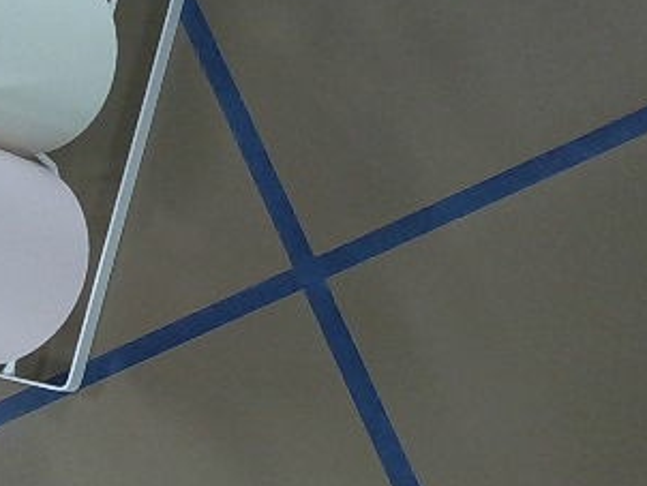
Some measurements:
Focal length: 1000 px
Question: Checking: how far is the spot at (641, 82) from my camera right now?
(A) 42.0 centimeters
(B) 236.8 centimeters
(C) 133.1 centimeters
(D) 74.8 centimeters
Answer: (A)

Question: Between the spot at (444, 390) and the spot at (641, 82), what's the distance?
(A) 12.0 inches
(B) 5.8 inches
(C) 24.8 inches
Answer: (B)

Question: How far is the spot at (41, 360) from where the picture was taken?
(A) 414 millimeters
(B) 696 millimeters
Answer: (A)

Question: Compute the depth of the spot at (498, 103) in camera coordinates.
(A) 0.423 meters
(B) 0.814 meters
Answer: (A)

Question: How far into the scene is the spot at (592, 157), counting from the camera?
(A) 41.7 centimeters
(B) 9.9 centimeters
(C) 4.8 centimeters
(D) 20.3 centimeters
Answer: (A)

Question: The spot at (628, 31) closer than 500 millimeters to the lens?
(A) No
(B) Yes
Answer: (B)

